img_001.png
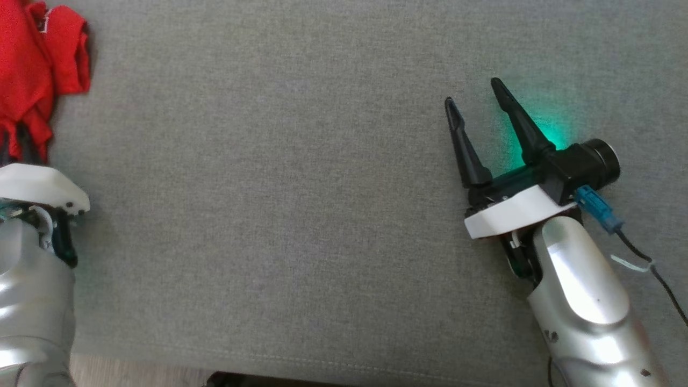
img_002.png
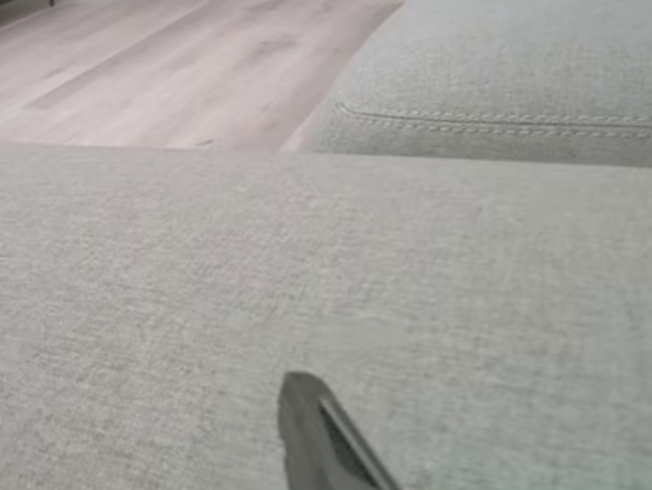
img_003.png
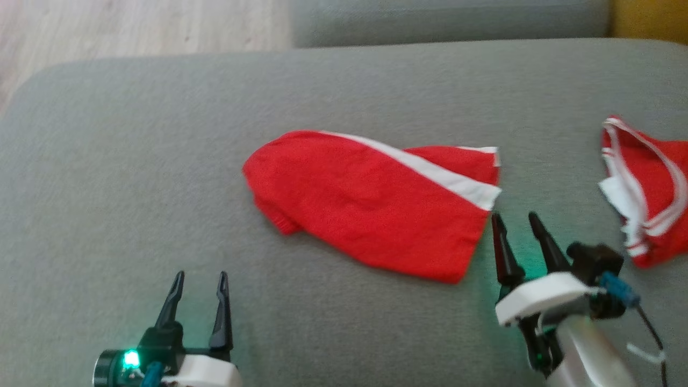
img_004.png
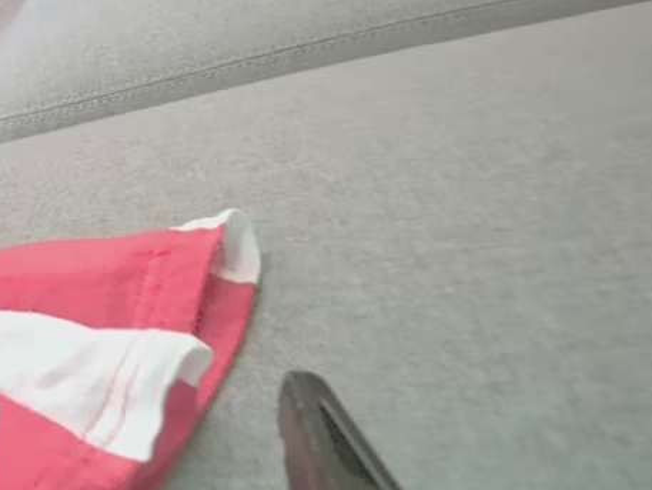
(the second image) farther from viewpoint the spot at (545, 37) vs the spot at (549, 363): The spot at (545, 37).
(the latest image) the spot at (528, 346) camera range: 18 centimeters.
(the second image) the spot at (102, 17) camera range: 249 centimeters.
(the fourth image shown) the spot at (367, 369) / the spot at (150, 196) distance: 12 centimeters.
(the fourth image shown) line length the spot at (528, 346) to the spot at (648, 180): 8 centimeters.
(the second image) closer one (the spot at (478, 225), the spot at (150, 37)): The spot at (478, 225).
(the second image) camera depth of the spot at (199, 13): 235 centimeters.
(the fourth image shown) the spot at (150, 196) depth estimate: 26 centimeters.
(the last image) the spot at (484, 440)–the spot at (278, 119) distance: 19 centimeters.
